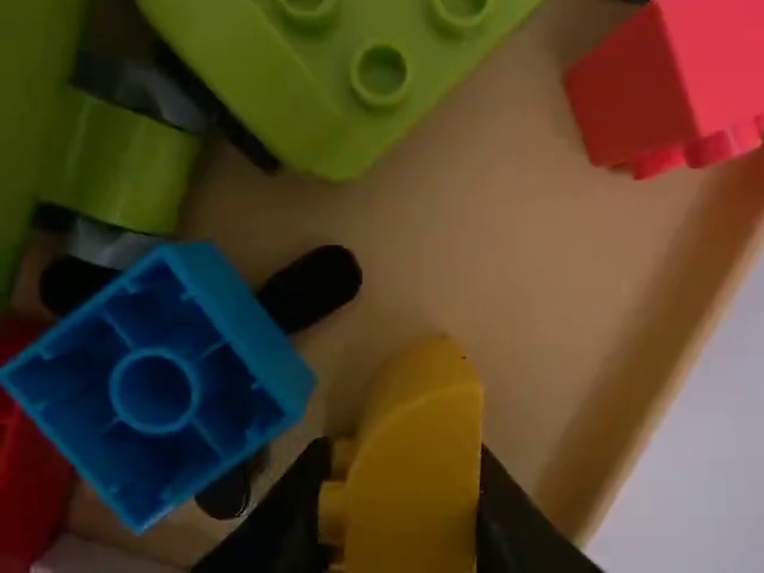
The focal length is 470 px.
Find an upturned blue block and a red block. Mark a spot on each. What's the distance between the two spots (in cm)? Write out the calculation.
Upturned blue block: at (156, 387), depth ≈ 7.4 cm
Red block: at (633, 97), depth ≈ 7.3 cm
Difference across the image ≈ 8.9 cm
Depth difference = 7.4 − 7.3 = 0.1 cm
Total distance = √(difference across the image² + depth difference²) = √(8.9² + 0.1²) = 8.9 cm
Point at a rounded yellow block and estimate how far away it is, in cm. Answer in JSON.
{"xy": [418, 479], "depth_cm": 6.8}
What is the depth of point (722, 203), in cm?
9.2
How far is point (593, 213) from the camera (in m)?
0.094
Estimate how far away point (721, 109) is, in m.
0.064
